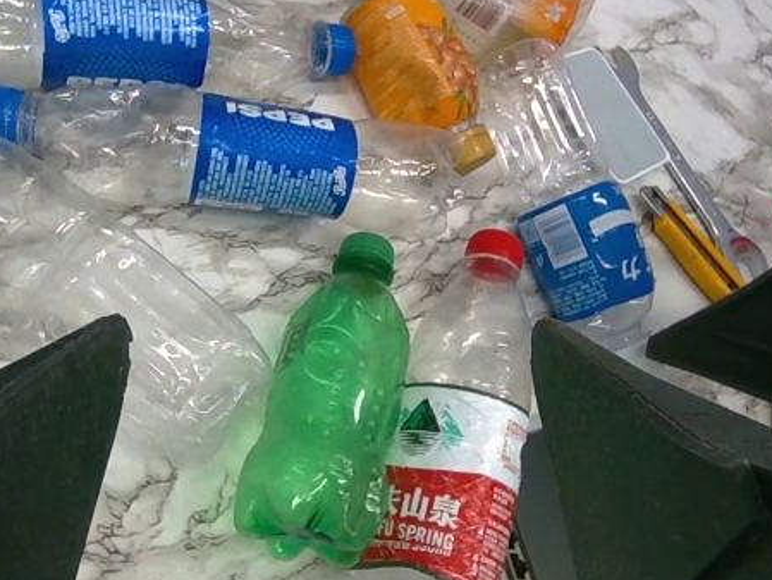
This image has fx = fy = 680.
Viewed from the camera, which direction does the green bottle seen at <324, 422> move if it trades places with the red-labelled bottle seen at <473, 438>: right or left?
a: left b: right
b

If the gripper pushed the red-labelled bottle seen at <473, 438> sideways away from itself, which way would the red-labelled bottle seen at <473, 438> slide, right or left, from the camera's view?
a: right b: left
a

